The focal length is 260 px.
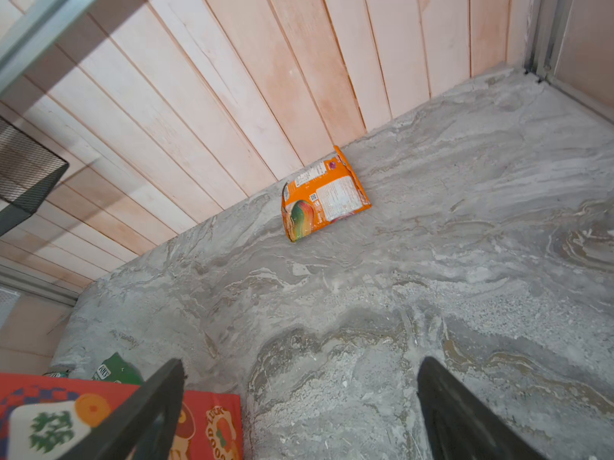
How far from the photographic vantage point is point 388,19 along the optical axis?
14.82 inches

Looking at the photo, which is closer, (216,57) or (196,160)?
(216,57)

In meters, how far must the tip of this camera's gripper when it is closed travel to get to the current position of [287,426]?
0.270

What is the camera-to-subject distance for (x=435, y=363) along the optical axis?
8.6 cm

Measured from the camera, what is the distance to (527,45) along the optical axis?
41.7 centimetres

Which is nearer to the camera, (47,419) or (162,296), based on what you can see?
(47,419)

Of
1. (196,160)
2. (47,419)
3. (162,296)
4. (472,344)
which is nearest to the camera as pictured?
(47,419)

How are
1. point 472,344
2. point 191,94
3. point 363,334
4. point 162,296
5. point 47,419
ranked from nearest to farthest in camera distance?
point 47,419 < point 472,344 < point 363,334 < point 191,94 < point 162,296

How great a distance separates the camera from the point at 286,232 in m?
0.467

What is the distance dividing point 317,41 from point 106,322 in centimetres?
69.8

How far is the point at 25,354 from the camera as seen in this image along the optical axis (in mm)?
626

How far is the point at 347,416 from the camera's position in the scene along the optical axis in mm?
285

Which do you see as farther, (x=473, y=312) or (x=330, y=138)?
(x=330, y=138)

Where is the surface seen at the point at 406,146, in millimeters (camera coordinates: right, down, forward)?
(167, -133, 439)

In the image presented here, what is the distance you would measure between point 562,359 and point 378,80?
411 millimetres

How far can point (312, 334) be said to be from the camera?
1.142 ft

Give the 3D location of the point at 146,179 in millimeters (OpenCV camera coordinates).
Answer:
(-328, -97, 512)

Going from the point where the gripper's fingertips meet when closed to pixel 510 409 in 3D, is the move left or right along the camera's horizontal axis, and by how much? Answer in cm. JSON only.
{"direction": "right", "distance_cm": 18.2}

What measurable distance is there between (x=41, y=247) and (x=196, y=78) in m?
0.574

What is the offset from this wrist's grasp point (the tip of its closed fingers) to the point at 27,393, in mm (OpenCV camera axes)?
(-181, 52, 70)

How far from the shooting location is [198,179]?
52.7 centimetres

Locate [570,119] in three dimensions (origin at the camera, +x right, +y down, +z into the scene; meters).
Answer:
(0.336, -0.133, 0.338)

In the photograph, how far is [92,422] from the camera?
0.181 meters

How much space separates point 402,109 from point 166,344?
587 millimetres

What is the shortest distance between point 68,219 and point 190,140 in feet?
1.159

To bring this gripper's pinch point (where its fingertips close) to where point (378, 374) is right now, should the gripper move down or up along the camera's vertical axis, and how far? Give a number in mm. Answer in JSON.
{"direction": "down", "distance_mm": 101}

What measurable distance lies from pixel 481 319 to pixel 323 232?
0.235 metres
